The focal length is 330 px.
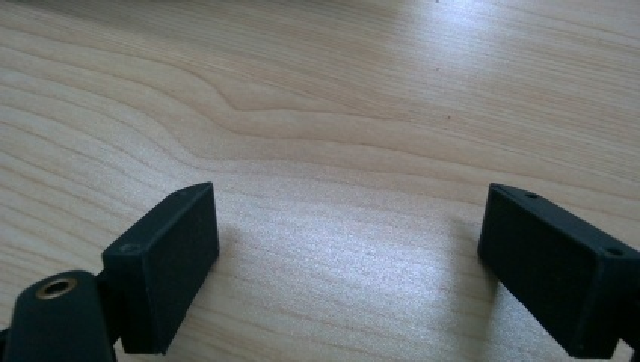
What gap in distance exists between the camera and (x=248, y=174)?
0.115m

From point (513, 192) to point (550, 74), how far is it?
0.298ft

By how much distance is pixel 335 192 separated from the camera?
11.2cm

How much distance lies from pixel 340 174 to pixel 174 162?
0.060 metres

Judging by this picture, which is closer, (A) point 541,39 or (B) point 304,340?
(B) point 304,340

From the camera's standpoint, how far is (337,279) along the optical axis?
0.320ft

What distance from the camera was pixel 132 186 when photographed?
113 millimetres

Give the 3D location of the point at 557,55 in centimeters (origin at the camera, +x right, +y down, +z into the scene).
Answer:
(10.5, -5.5, 14.4)

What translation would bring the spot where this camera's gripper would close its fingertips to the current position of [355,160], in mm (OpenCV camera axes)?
(4, -14, 5)

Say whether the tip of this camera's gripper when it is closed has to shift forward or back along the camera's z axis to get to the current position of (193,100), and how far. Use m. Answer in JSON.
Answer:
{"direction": "forward", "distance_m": 0.019}

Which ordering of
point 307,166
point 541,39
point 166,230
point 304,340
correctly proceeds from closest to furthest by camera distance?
1. point 166,230
2. point 304,340
3. point 307,166
4. point 541,39

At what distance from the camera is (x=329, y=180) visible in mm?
114

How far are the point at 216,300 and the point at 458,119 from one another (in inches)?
4.20

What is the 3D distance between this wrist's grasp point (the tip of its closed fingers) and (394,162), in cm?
2.3

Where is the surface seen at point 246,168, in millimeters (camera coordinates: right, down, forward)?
(-26, -4, 116)

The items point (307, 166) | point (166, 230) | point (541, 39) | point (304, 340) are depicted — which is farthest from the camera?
point (541, 39)

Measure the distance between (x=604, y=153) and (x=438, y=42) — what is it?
0.256ft

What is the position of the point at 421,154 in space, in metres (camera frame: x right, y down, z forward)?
(0.037, -0.009, 0.119)

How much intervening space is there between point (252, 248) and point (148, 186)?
1.73 inches

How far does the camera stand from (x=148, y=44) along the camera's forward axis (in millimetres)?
148

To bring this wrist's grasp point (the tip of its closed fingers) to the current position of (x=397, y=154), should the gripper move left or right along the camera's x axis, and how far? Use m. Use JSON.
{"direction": "right", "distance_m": 0.020}

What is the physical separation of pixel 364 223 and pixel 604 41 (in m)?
0.144

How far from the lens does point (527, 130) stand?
12.4cm

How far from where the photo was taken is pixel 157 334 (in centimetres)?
6.1

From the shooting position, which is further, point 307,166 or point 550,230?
point 307,166

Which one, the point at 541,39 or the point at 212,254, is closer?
the point at 212,254

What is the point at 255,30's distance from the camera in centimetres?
15.1
